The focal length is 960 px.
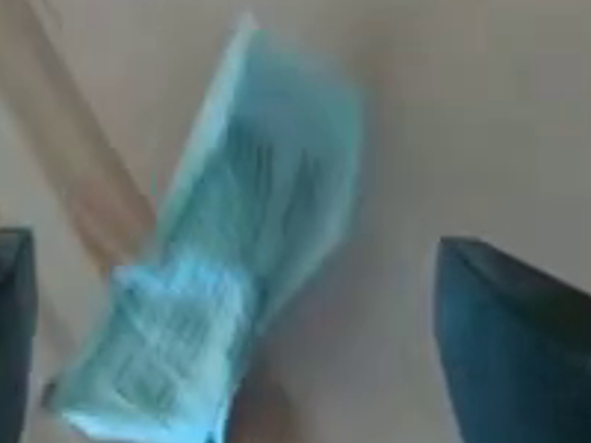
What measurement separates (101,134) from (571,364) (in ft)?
0.26

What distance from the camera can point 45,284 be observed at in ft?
0.46

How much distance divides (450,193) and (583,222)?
19 mm

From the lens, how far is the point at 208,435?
0.13 meters

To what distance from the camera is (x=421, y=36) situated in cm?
14.1

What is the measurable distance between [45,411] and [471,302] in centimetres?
7.1

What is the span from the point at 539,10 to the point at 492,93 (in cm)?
1.4

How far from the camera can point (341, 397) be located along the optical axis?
0.14 meters

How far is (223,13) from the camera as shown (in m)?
0.14

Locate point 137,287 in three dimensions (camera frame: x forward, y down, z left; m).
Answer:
(0.131, 0.009, 0.022)

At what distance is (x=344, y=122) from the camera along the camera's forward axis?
0.452 ft

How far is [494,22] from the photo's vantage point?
0.14 m

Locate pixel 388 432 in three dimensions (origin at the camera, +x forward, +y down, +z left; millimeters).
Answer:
(144, 30, -13)

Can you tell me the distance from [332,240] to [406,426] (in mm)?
30

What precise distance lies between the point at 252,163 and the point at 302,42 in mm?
22

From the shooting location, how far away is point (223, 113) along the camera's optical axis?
0.13 meters

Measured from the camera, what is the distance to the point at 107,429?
13.2cm

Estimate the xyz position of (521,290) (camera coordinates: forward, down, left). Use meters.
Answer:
(0.097, 0.006, -0.021)
